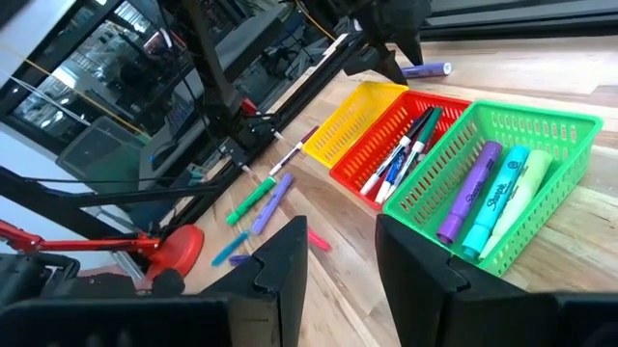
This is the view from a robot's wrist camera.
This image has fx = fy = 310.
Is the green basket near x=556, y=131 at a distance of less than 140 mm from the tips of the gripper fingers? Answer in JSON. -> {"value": false}
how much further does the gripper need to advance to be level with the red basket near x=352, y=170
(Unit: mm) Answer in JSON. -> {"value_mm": 294}
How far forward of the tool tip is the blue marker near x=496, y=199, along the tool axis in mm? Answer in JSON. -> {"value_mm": 160}
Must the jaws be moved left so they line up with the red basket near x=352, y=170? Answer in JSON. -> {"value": false}
